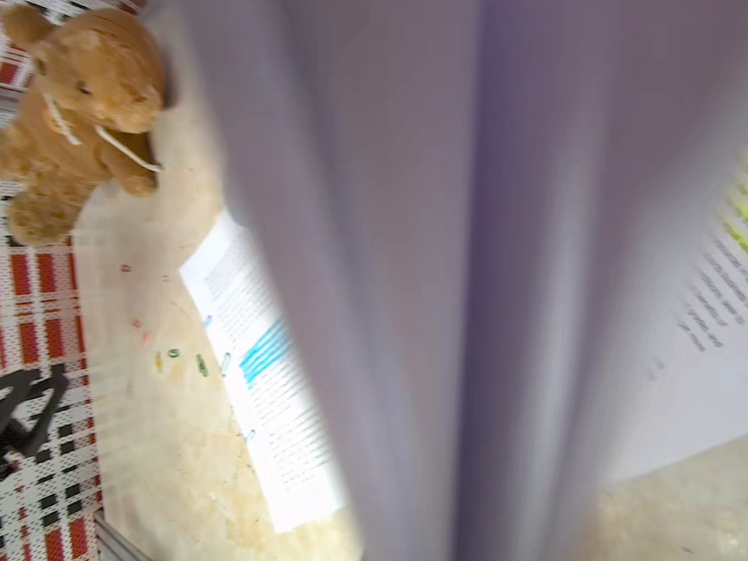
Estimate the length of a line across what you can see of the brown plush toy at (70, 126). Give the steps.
True size ≈ 27.0 cm
Edge pixels: (61, 239), (80, 14)
Size in pixels = √((80 - 61)² + (239 - 14)²) = 226 px
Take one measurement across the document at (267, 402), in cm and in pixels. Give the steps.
True size ≈ 30.1 cm
Edge pixels: (205, 238), (312, 520)
Size in pixels = √((312 - 205)² + (520 - 238)²) = 302 px
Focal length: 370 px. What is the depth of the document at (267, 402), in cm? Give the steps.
Depth = focal length · true size / size in pixels = 370 · 30.1 / 302 = 36.9 cm
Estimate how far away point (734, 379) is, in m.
0.173
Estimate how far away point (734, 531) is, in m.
0.177
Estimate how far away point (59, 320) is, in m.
0.708
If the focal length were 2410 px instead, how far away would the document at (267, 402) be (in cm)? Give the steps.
Depth = focal length · true size / size in pixels = 2410 · 30.1 / 302 = 240.2 cm
